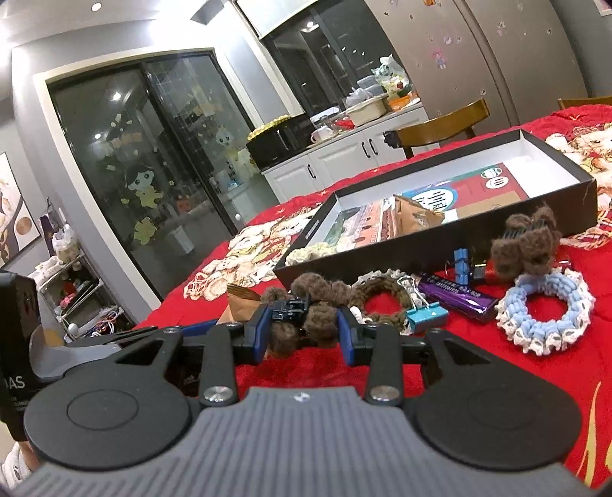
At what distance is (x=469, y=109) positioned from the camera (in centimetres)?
81.6

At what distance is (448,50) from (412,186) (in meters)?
1.085

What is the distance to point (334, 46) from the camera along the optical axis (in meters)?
1.847

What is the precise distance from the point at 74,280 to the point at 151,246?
1.808 feet

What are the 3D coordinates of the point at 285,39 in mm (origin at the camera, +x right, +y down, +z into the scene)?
(-143, -1722, 1960)

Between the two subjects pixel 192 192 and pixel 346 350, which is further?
pixel 192 192

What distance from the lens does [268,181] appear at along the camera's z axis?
2.256 metres

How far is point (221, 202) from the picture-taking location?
6.785 feet

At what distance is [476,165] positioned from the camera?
324 millimetres

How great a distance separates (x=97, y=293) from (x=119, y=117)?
1115mm

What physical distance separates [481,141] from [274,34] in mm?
2378

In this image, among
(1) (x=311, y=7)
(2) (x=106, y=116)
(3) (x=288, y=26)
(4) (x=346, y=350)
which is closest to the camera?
(4) (x=346, y=350)

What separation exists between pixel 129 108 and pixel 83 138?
1.352 ft

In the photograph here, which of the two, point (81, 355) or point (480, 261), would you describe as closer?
point (81, 355)

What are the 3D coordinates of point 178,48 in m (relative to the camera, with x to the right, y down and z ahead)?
(-1.016, -1.596, 1.773)

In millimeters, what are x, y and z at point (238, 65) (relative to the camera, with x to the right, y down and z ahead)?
(-572, -1595, 2170)

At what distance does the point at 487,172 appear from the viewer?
302mm

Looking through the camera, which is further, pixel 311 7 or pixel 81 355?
pixel 311 7

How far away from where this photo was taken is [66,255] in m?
1.094

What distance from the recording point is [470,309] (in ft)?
0.508

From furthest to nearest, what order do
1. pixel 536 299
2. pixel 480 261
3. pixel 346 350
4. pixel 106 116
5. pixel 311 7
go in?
pixel 311 7 > pixel 106 116 > pixel 480 261 > pixel 536 299 > pixel 346 350

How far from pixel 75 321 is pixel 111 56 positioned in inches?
66.52

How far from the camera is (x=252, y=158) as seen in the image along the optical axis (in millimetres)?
2219
